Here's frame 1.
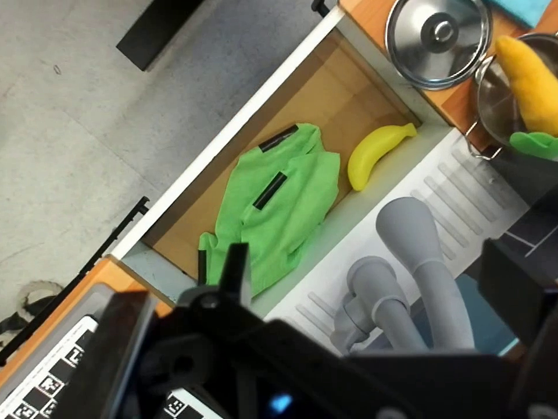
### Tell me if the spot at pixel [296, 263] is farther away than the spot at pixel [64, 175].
nope

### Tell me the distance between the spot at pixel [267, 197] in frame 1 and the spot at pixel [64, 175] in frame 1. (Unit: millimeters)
685

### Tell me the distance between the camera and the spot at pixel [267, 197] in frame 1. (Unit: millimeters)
494

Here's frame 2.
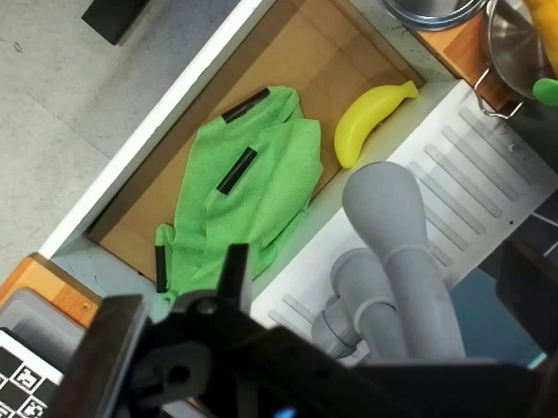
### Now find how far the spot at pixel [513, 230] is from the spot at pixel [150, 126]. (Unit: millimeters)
305

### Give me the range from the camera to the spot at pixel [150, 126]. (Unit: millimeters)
370

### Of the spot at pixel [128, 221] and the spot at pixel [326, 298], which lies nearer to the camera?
spot at pixel [326, 298]

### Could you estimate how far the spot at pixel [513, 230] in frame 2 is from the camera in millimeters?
367

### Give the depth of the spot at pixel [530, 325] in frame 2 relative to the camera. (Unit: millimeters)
137

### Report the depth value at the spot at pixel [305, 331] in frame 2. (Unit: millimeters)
394

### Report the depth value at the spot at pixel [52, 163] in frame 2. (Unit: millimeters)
941

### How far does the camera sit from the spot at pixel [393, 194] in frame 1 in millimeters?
429

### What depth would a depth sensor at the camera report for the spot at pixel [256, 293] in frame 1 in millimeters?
511

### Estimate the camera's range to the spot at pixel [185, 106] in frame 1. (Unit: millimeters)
954

